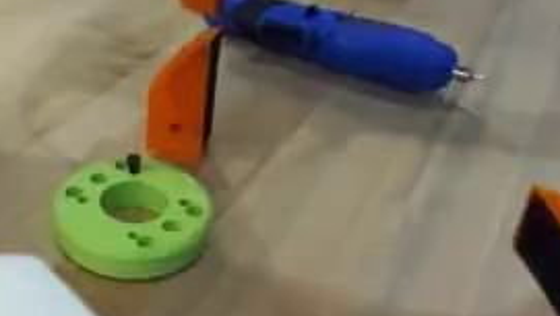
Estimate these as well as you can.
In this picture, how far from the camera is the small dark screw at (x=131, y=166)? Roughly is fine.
17 inches
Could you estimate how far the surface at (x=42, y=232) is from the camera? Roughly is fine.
16 inches
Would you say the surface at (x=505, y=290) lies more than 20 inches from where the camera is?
no
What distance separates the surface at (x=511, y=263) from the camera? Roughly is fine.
18 inches
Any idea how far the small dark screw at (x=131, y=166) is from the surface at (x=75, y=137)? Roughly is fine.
3 inches
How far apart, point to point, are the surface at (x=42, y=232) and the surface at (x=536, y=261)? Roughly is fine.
12 inches
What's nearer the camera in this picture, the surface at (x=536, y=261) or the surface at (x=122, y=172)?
the surface at (x=536, y=261)
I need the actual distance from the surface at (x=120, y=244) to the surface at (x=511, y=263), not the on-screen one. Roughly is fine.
9 inches
